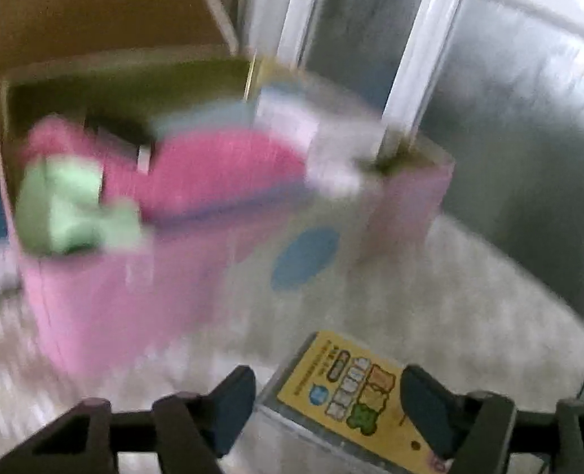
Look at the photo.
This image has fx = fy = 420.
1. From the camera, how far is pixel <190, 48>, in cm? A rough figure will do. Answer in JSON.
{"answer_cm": 48}
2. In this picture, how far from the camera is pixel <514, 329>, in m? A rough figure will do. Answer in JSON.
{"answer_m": 0.26}
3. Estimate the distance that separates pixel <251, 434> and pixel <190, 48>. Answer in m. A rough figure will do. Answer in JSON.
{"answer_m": 0.46}
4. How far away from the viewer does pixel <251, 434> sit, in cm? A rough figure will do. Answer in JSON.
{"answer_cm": 17}
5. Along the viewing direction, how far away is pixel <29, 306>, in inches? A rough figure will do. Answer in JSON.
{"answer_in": 8}
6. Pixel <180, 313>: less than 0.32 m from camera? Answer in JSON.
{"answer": true}
